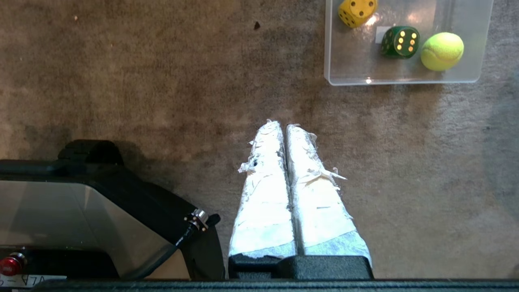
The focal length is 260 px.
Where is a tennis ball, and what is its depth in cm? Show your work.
Pixel: (442, 52)
Edges: (442, 32), (442, 70)
Apparent span = 70 − 32 = 38 px
Real span ≈ 6.7 cm
Depth = focal length × real span / apparent span = 260 × 6.7 / 38 = 45.8 cm
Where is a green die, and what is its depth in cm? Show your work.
Pixel: (400, 41)
Edges: (399, 58), (401, 26)
Apparent span = √((401 − 399)² + (58 − 26)²) = 32 px
Real span ≈ 5.5 cm
Depth = focal length × real span / apparent span = 260 × 5.5 / 32 = 44.7 cm
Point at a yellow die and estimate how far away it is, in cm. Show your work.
Pixel: (357, 15)
Edges: (338, 13), (372, 13)
Apparent span = 372 − 338 = 34 px
Real span ≈ 5.8 cm
Depth = focal length × real span / apparent span = 260 × 5.8 / 34 = 44.4 cm
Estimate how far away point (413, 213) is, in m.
0.608
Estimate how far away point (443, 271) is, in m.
0.656
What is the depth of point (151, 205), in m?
0.379
